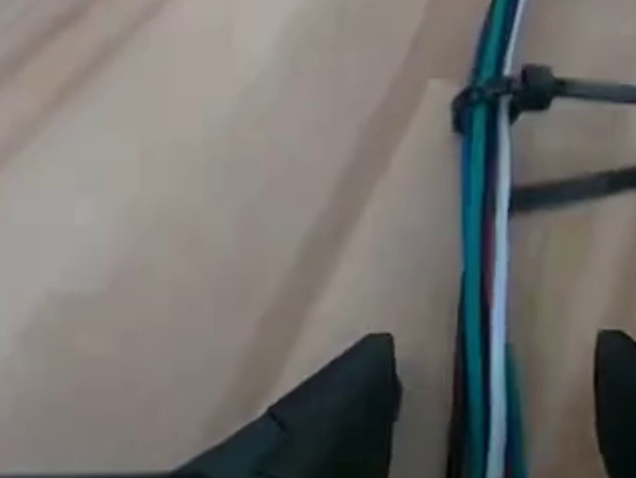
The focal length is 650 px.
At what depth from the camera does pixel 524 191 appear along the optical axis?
12.5 cm

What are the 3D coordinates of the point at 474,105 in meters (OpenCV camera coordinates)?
(0.032, -0.027, 0.129)

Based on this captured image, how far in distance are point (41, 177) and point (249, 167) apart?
0.126 feet

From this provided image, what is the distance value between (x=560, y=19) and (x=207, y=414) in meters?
0.12

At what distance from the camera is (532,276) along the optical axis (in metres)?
0.12

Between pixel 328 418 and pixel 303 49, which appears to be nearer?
pixel 328 418

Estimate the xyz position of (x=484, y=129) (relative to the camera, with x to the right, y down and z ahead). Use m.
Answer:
(0.033, -0.022, 0.127)

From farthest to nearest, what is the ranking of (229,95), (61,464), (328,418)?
(229,95) > (61,464) > (328,418)

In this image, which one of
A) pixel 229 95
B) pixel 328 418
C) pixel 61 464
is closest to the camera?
pixel 328 418

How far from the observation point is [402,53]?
5.65 inches

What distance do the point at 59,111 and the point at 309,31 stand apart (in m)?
0.05

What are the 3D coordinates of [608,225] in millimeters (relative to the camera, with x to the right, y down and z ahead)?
(57, -3, 120)

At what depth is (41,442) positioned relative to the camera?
109mm

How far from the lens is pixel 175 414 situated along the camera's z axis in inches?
4.29

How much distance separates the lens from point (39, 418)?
0.362 ft

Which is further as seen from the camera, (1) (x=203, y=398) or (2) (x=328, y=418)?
(1) (x=203, y=398)

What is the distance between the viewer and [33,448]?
0.11 metres

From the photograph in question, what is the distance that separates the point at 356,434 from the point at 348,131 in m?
0.07

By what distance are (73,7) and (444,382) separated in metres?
0.12

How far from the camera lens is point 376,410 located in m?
0.08

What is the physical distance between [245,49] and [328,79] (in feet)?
0.06

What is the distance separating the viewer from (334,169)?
0.13 meters

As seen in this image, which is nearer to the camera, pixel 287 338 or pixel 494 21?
pixel 287 338
